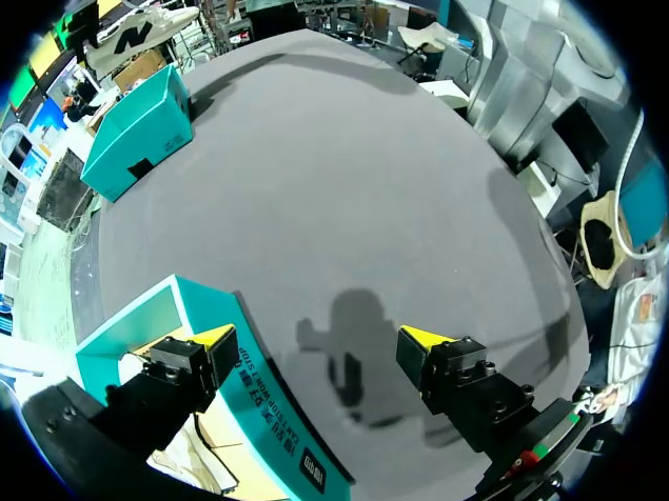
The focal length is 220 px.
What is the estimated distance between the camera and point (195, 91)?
49.6cm

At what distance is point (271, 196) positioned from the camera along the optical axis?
351 mm

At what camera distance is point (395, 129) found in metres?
0.397

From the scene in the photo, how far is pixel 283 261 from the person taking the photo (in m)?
0.317

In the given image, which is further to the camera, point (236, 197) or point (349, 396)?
point (236, 197)

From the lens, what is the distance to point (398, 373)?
26.7 centimetres

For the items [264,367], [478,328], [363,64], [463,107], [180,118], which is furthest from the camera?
[463,107]

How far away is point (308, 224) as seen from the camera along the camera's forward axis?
33.4 centimetres

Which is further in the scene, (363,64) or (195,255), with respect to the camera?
(363,64)

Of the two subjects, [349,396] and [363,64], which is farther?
[363,64]

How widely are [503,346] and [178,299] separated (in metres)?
0.451

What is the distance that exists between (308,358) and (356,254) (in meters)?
0.162

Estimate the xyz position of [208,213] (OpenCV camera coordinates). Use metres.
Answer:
(-0.222, -0.066, 0.344)

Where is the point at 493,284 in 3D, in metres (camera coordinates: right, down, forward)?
(0.265, 0.057, 0.300)

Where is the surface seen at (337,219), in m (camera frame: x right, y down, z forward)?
(0.005, -0.047, 0.337)

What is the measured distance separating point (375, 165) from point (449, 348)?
351 mm

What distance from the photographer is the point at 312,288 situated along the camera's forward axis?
1.000ft

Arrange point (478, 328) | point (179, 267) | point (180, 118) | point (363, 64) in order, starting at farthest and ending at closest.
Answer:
1. point (363, 64)
2. point (180, 118)
3. point (179, 267)
4. point (478, 328)

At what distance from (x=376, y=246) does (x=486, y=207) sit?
235 mm

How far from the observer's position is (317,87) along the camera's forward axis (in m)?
0.450

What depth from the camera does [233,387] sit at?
6.29 inches

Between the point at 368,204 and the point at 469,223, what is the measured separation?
18.2 cm

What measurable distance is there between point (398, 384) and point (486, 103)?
2.852 ft
